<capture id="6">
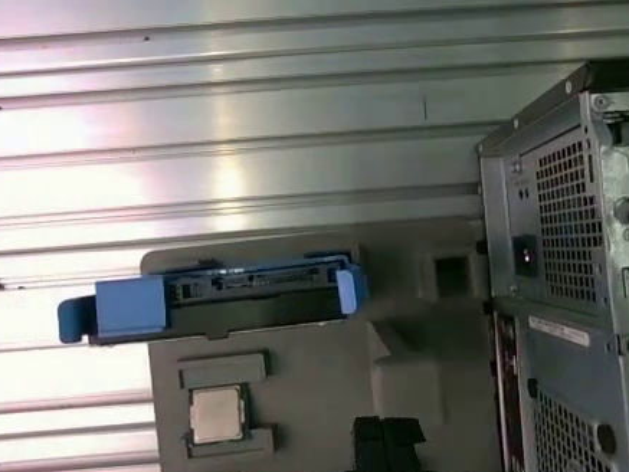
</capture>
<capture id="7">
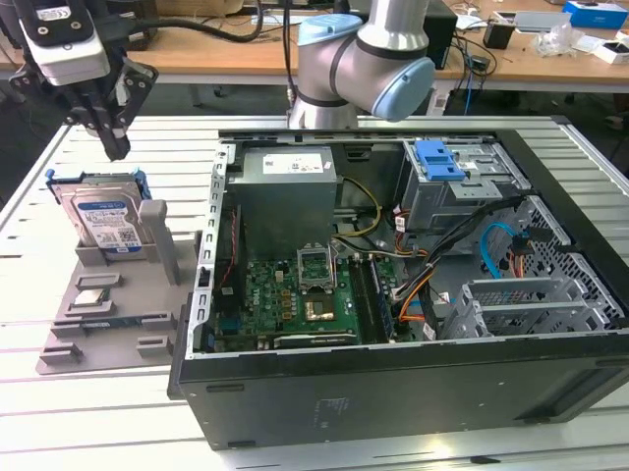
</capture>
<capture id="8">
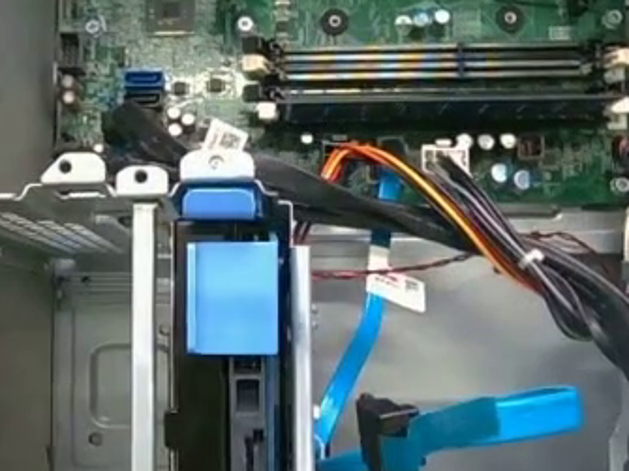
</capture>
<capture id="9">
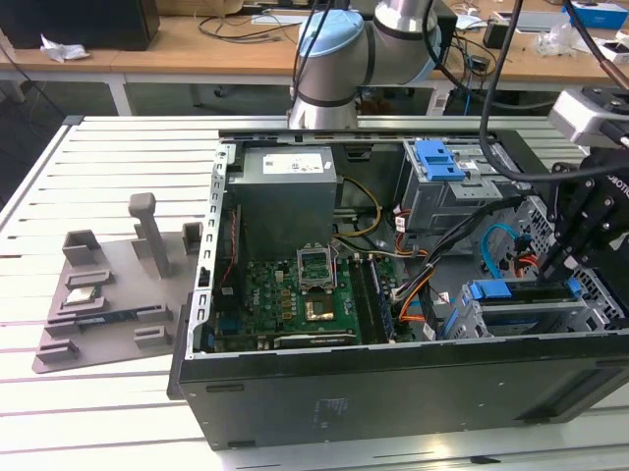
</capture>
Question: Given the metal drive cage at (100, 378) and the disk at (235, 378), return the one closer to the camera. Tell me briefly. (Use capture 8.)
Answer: the disk

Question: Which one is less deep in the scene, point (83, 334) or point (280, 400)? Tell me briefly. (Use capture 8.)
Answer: Closer: point (280, 400)

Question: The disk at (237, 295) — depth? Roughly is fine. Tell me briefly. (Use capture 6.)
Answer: 0.23 meters from the camera.

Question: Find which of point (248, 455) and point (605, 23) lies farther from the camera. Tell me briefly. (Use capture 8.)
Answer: It would be point (605, 23).

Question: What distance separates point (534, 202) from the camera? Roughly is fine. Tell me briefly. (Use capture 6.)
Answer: It's roughly 0.32 meters from the lens.

